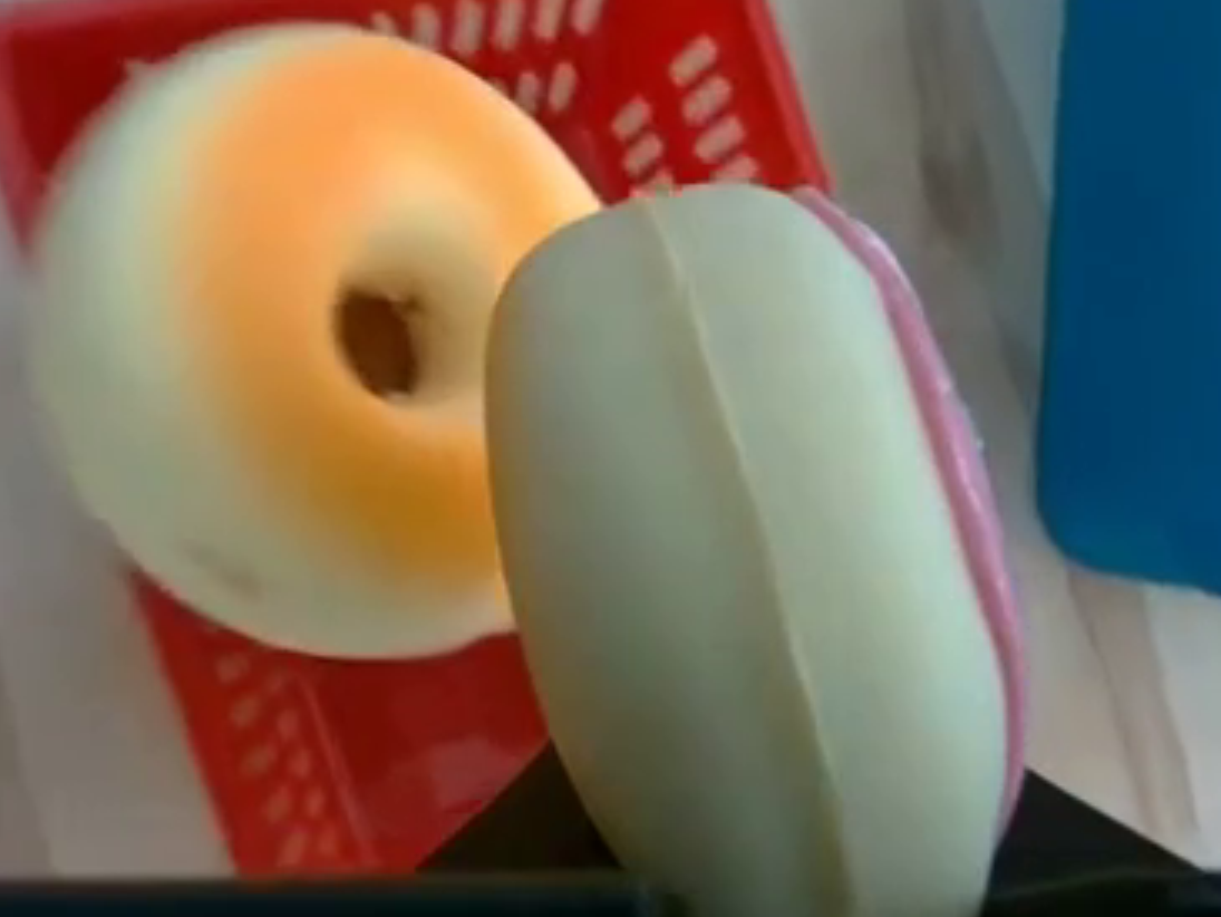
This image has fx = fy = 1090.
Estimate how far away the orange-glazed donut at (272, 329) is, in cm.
14.6
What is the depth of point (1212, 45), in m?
0.208
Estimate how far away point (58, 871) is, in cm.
20.1
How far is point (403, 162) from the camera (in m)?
0.144
